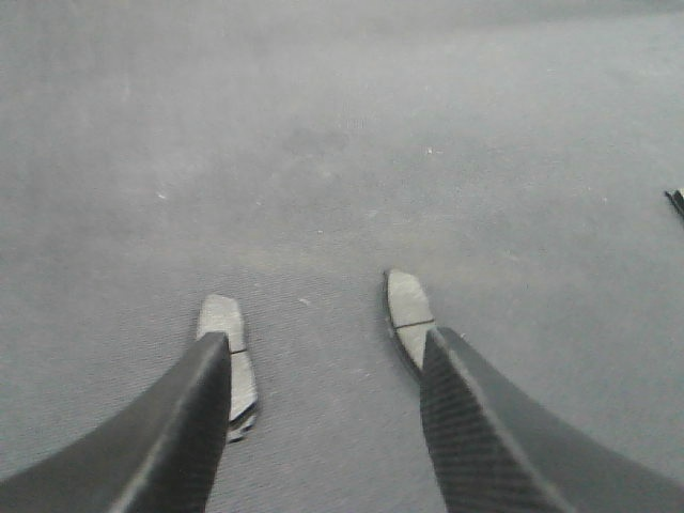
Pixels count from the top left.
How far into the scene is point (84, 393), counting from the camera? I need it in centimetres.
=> 35.5 cm
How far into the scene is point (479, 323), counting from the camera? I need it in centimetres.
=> 41.4 cm
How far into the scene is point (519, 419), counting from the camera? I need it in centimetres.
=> 8.4 cm
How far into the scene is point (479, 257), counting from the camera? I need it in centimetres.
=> 45.9 cm
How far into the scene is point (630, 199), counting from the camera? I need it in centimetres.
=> 52.6 cm
